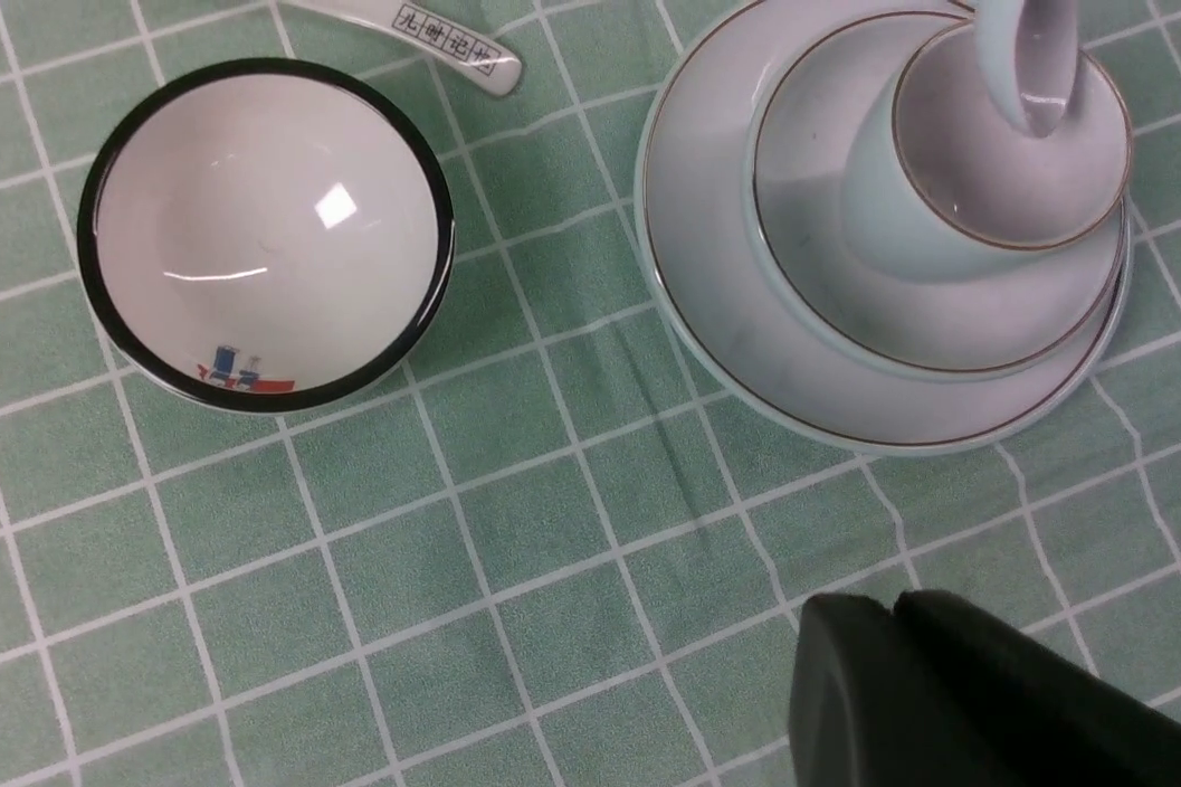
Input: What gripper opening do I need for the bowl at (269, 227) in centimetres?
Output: 11cm
